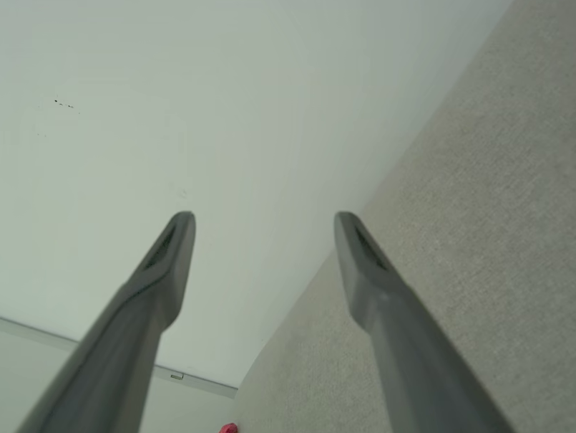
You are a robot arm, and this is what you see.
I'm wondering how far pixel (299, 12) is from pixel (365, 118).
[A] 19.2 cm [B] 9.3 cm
[A] 19.2 cm

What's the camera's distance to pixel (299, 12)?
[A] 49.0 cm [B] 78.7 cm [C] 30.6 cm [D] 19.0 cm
[A] 49.0 cm

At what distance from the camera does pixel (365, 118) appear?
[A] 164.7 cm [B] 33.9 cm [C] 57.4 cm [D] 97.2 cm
[C] 57.4 cm

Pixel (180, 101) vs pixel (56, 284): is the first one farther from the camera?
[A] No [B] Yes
[A] No

